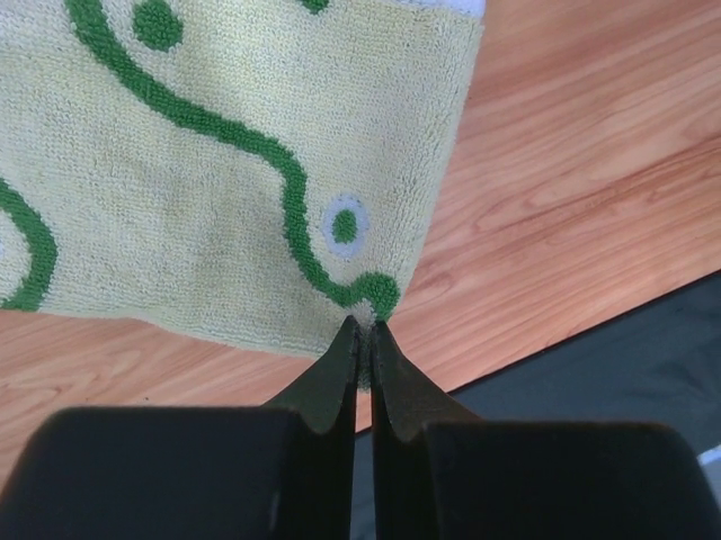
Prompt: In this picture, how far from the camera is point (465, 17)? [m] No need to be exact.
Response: 0.12 meters

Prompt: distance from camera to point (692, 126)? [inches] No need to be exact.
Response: 7 inches

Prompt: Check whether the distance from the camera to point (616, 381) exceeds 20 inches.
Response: no

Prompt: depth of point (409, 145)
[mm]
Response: 128 millimeters

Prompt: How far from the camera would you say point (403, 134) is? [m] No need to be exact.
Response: 0.13 meters

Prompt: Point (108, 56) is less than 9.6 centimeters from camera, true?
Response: no

